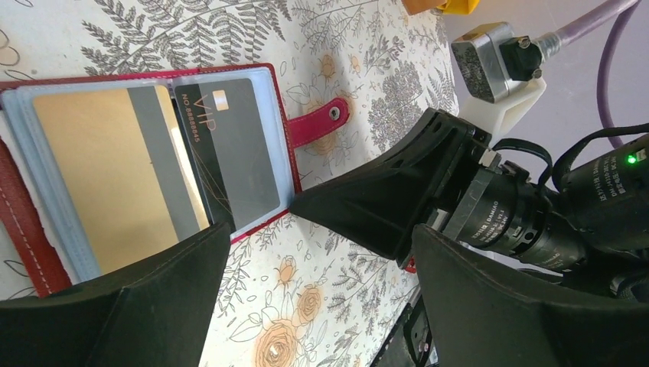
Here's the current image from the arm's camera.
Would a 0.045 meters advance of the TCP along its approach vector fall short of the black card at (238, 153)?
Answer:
Yes
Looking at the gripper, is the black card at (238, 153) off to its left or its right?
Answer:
Left
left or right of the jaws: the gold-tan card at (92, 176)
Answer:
Left
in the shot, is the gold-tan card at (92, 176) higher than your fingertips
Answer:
Yes
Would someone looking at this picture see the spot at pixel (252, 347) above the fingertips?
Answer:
No
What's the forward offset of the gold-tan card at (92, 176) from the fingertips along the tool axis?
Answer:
Approximately 0.010 meters
